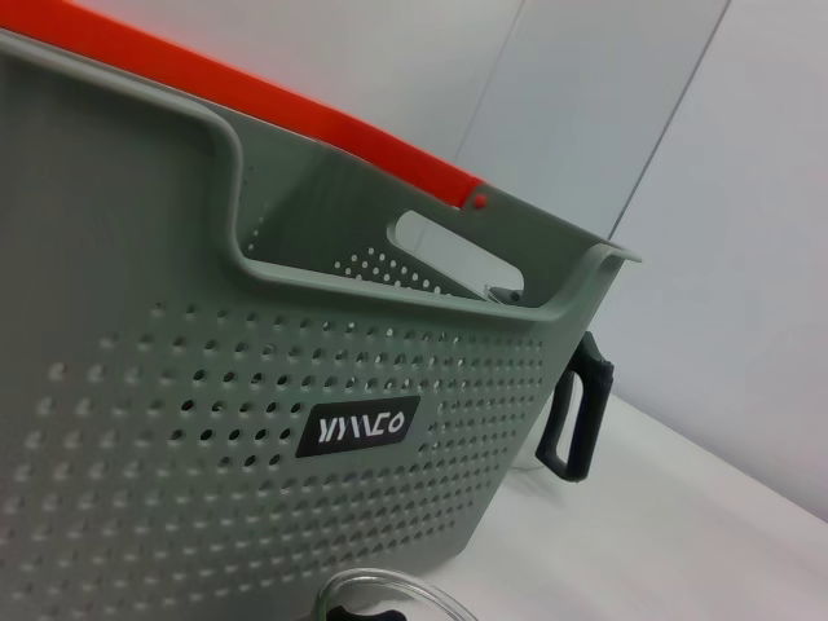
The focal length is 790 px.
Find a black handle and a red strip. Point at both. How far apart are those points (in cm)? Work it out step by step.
Black handle: pixel (588, 362), depth ≈ 56.2 cm
Red strip: pixel (56, 22), depth ≈ 40.3 cm
Offset across the image ≈ 35.7 cm
Depth offset = 56.2 - 40.3 = 15.9 cm
Straight-line distance = √(offset across the image² + depth offset²) = √(35.7² + 15.9²) = 39.1 cm
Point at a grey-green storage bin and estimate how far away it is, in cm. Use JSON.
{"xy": [239, 421], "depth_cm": 25.0}
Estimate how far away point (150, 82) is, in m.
0.442
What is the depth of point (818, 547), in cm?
74.3
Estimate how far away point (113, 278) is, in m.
0.199
